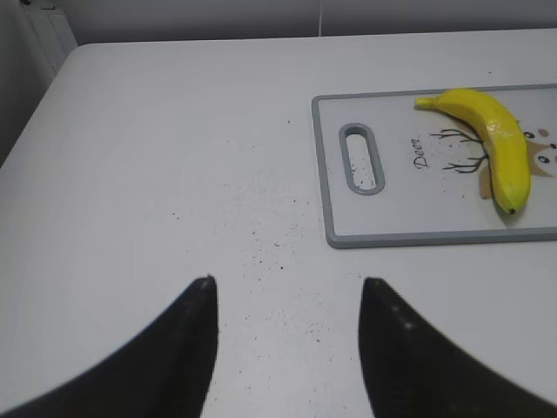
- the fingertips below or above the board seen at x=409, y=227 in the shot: Below
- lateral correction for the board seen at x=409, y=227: Right
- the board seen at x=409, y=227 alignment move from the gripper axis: Right by 121 mm; down by 102 mm
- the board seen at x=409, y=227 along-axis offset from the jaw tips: 279 mm
